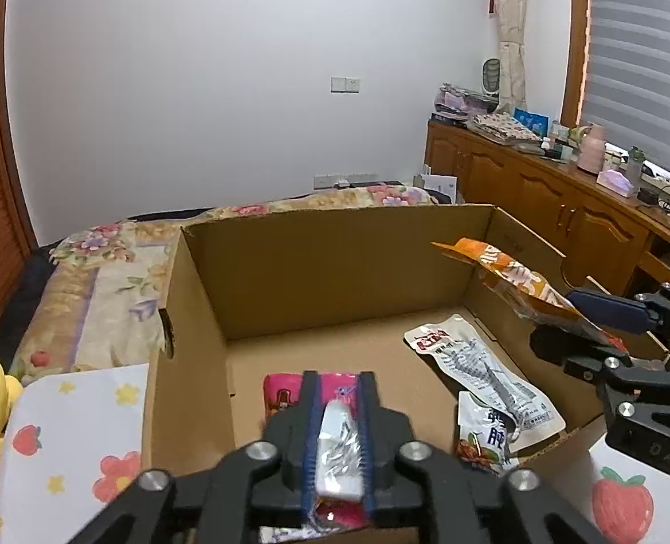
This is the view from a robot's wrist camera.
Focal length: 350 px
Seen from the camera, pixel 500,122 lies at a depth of 161.7 cm.
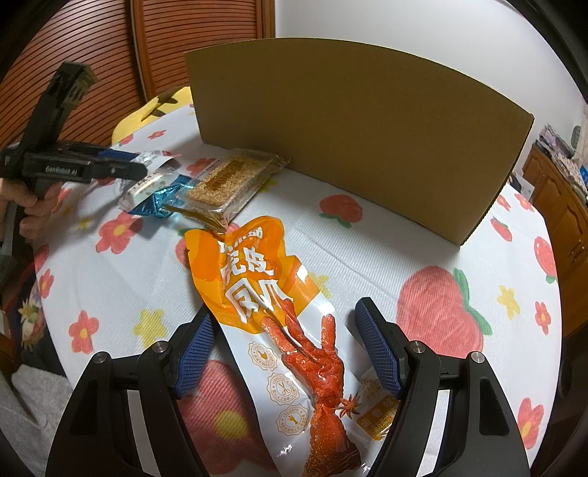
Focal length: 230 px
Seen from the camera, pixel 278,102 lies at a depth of 15.5 cm.
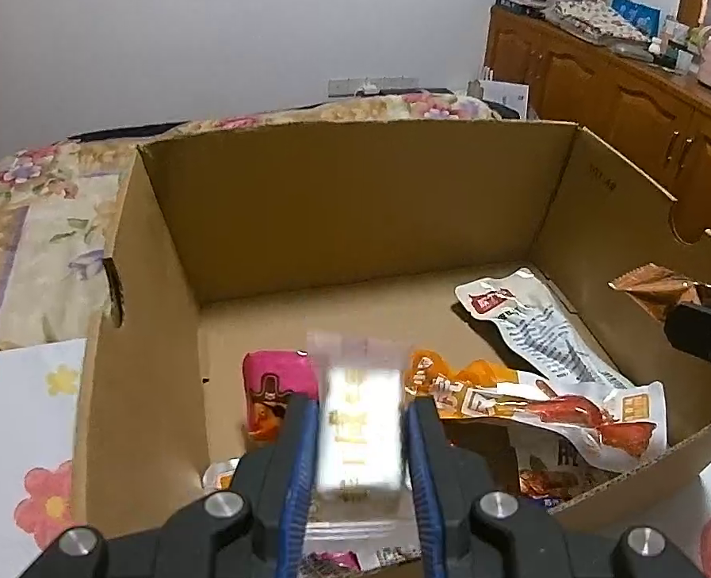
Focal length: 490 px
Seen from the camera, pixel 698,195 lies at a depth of 117.0 cm.
